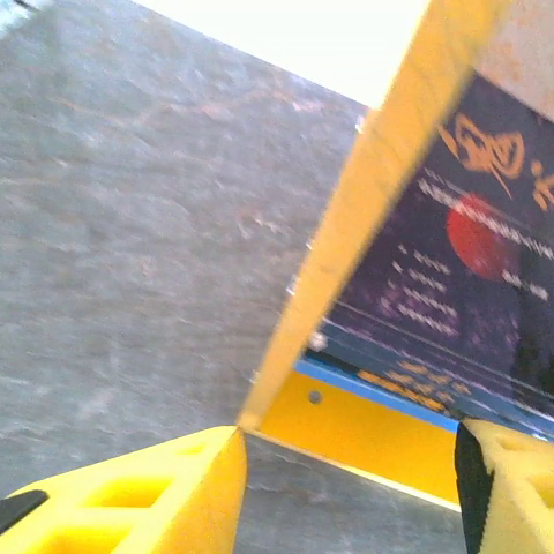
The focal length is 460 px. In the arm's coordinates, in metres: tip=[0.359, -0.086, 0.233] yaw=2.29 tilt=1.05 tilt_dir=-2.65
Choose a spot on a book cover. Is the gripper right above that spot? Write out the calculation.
Book cover: at (534, 277)
Where the gripper would land: (222, 521)
Error right in the image ~ 0.095 m
Error up in the image ~ 0.081 m
Image right, in the arm's axes = (cos(yaw), sin(yaw)) = (cos(2.29), sin(2.29)) = (-0.659, 0.752)
Image up, in the arm's axes = (-sin(yaw), cos(yaw)) = (-0.752, -0.659)
Move = error right * image right + error up * image up = 0.095 * (-0.659, 0.752) + 0.081 * (-0.752, -0.659) = (-0.124, 0.018) m
Target = tip + move = (0.359, -0.086) + (-0.124, 0.018) = (0.235, -0.068) m
Distance to move = sqrt((-0.124)**2 + 0.018**2) = 0.125 m
Lined up (within 0.02 m)? 0.125 >= 0.02, so no
